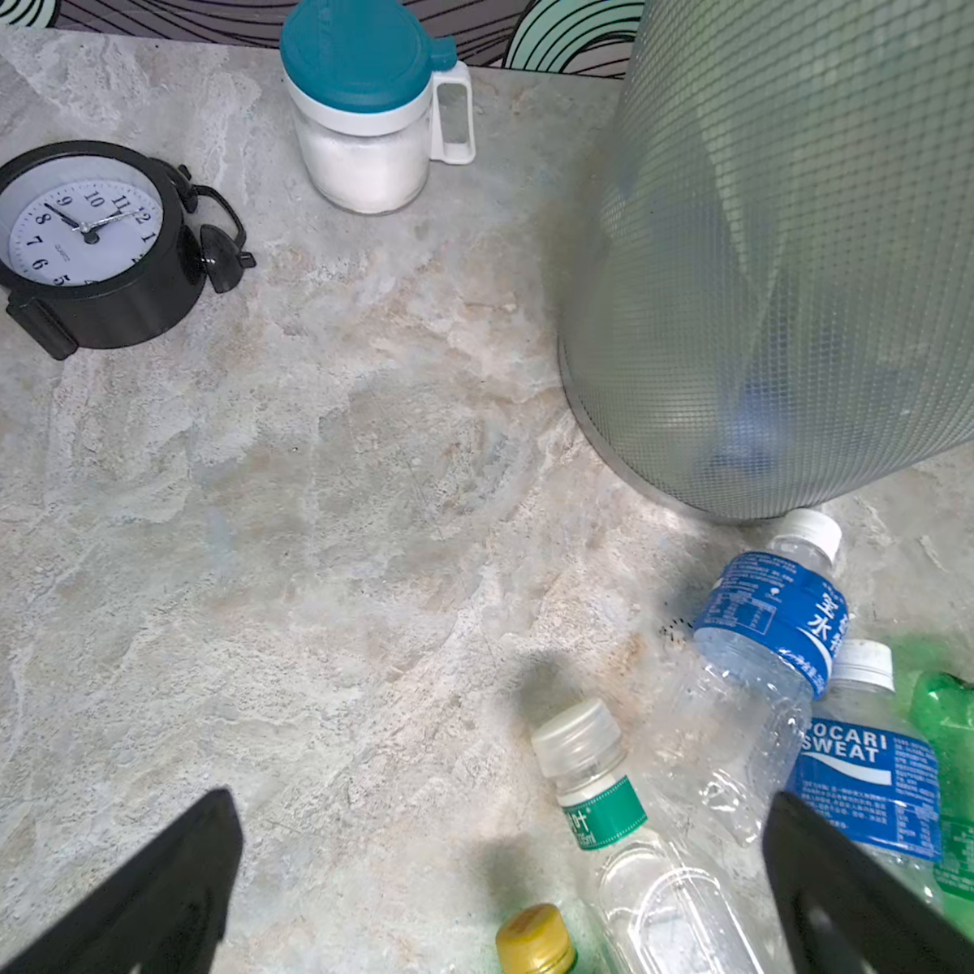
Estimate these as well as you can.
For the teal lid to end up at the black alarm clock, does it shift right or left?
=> left
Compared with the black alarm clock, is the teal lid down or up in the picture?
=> up
